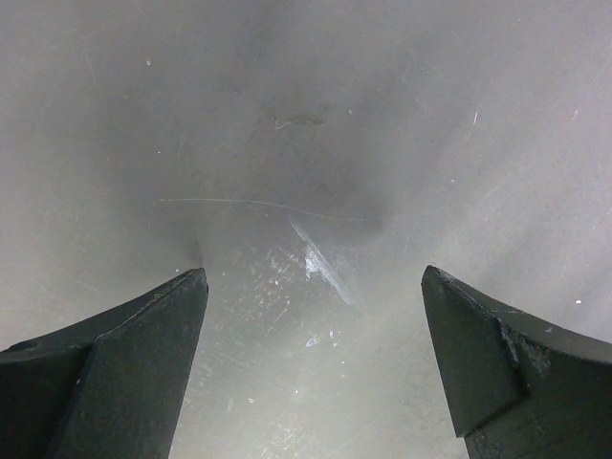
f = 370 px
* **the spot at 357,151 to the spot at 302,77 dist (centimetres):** 4
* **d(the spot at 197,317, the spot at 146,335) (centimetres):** 4
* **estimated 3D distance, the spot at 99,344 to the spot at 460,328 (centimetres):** 10
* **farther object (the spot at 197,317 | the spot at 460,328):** spot at 197,317
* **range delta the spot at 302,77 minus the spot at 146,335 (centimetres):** 4
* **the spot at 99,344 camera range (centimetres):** 8
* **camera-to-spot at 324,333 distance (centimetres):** 18
